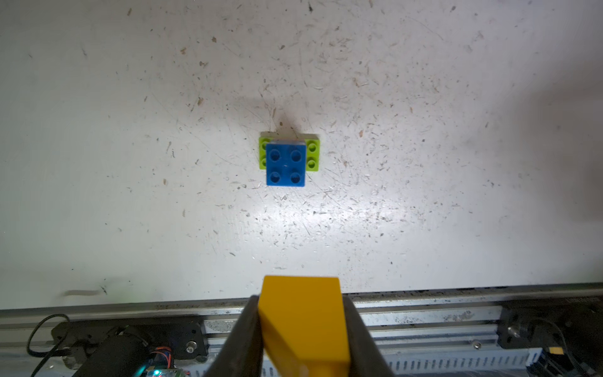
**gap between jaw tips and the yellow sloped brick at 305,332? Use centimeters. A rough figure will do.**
About 3 cm

